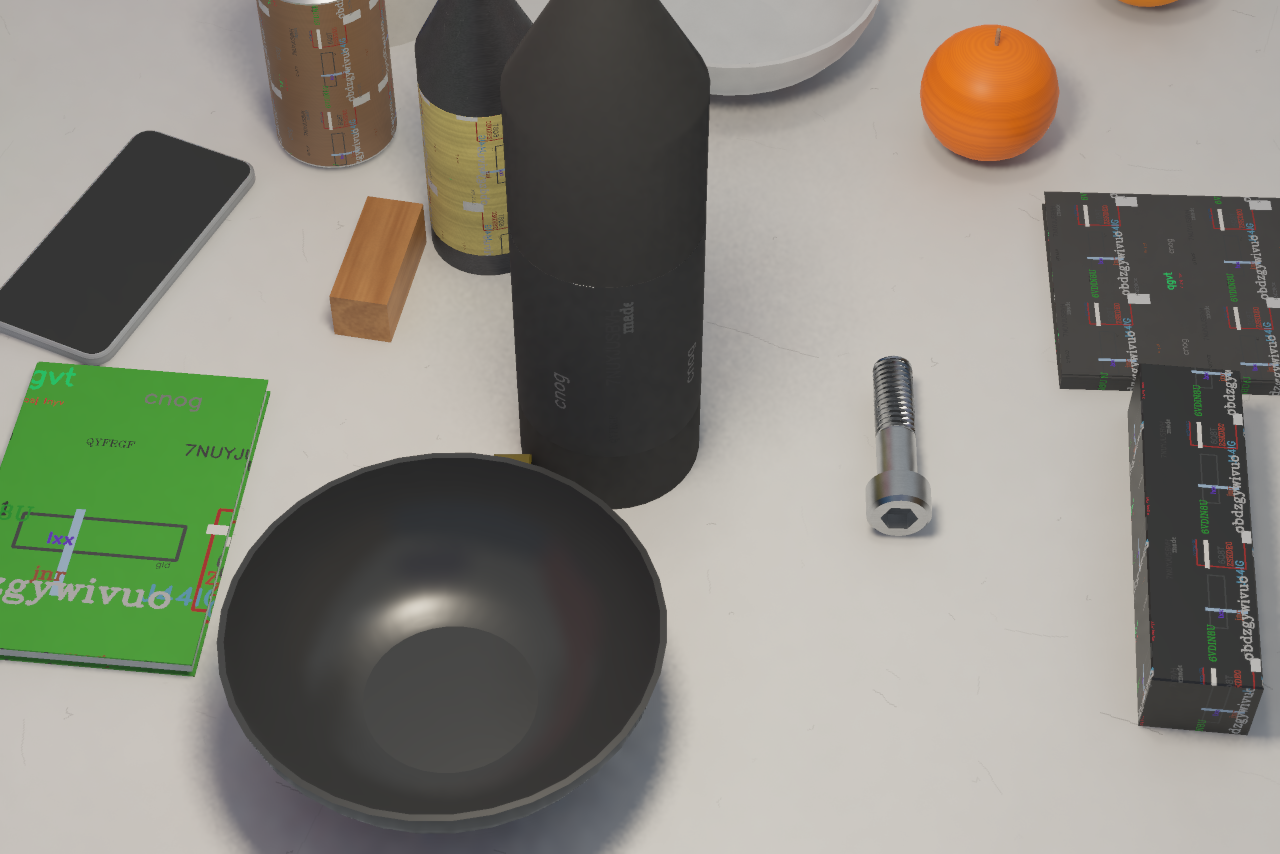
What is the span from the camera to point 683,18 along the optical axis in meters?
1.380

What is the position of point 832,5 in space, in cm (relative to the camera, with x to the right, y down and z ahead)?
(11.0, -24.0, 137.2)

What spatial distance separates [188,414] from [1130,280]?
1.584 ft

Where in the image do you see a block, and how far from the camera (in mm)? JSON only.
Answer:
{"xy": [378, 269], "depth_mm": 1219}

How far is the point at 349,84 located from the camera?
4.131ft

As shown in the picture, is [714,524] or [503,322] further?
[503,322]

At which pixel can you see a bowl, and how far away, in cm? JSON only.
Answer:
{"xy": [442, 641], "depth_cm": 110.1}

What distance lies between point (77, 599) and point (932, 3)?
2.001 ft

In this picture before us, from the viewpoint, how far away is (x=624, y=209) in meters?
1.001

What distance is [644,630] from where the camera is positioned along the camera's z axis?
1060mm

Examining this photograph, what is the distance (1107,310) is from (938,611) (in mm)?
207

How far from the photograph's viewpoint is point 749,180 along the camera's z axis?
130.1 centimetres

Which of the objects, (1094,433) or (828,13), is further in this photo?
(828,13)

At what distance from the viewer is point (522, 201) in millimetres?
1022

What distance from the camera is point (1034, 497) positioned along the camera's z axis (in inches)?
45.68

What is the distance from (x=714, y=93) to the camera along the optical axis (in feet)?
4.297

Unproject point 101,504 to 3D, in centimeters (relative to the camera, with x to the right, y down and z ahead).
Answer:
(-25.6, 3.7, 114.4)

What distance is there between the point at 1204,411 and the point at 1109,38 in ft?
1.033

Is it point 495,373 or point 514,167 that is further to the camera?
point 495,373
